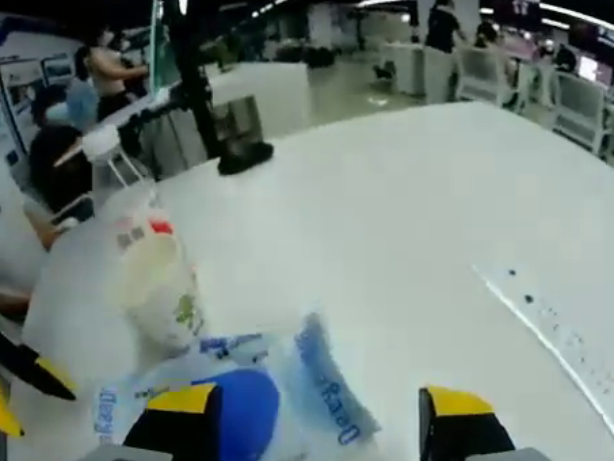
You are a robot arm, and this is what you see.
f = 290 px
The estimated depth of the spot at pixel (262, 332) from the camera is 216 millimetres.
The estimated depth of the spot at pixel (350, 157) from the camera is 448 millimetres.
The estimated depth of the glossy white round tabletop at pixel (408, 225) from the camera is 301 millimetres.
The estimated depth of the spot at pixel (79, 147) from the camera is 417 millimetres.
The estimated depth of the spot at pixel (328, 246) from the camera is 294 millimetres.
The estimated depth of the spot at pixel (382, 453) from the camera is 134 millimetres.
